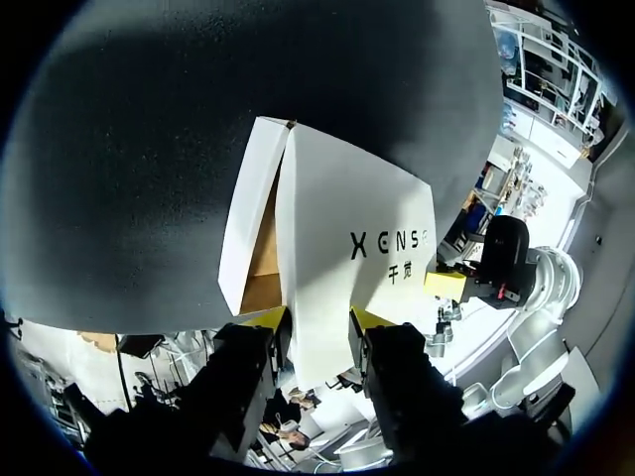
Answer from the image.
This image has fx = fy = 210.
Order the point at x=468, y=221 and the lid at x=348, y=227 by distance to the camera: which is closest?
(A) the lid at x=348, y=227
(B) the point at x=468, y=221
A

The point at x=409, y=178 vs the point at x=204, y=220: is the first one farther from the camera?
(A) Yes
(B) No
A

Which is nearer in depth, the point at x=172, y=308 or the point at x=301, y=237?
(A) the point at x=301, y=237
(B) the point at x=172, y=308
A

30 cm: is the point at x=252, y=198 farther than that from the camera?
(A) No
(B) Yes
A

